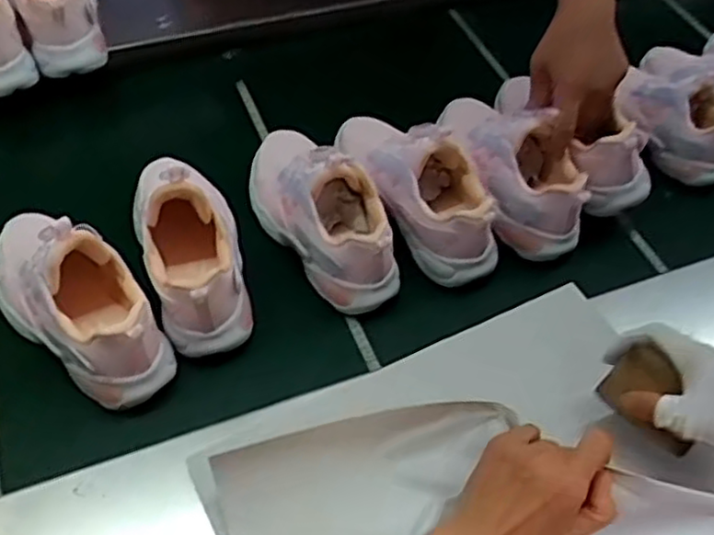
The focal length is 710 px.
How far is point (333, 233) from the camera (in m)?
0.62
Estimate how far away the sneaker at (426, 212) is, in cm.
68.2
